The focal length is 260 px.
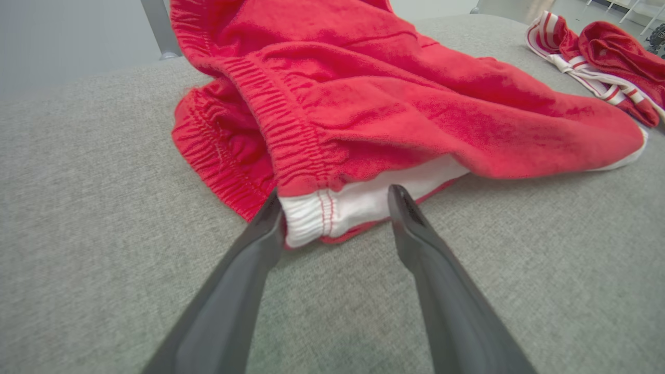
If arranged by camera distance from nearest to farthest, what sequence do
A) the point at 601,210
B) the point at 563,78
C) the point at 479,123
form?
the point at 479,123, the point at 601,210, the point at 563,78

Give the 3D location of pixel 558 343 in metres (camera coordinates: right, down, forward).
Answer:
(0.092, 0.068, 0.097)

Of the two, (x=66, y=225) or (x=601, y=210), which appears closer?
(x=66, y=225)

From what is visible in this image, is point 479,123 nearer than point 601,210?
Yes

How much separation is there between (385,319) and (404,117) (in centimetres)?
7.8

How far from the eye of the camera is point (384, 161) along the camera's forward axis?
0.317ft

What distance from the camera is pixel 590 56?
256 mm

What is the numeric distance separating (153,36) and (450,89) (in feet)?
1.755

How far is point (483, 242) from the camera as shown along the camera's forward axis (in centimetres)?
12.1

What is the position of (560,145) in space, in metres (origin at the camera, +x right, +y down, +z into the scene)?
(0.123, -0.017, 0.132)

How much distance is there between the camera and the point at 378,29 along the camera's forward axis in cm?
12.2

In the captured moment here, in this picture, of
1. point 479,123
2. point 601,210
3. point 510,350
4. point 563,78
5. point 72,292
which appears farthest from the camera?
point 563,78

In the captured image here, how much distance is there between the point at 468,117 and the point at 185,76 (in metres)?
0.203

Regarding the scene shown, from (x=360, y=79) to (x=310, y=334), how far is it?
9.8 centimetres

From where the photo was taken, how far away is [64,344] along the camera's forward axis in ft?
0.260

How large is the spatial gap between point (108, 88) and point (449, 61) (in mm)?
234

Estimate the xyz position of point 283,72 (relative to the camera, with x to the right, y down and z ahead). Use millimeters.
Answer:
(-20, -43, 104)

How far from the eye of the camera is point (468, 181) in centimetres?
14.5

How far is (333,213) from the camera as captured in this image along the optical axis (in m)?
0.097

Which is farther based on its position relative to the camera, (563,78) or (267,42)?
(563,78)

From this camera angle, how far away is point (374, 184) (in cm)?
10.5

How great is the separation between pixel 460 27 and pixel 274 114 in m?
0.379

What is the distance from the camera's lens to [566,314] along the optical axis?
4.11 inches
